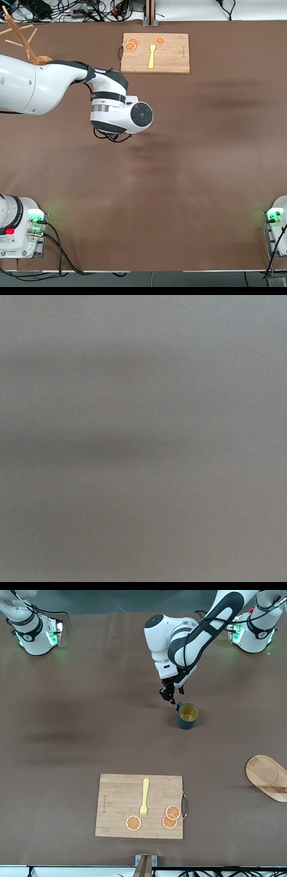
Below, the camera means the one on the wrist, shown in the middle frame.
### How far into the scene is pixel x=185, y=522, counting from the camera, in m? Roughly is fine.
approximately 0.59 metres

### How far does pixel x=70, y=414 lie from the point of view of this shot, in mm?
approximately 564 millimetres

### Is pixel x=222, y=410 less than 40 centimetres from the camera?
nope

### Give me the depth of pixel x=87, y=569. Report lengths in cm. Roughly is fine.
approximately 62 centimetres

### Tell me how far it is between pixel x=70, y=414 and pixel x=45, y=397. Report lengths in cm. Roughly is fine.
approximately 4 centimetres

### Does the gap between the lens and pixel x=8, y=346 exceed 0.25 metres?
yep

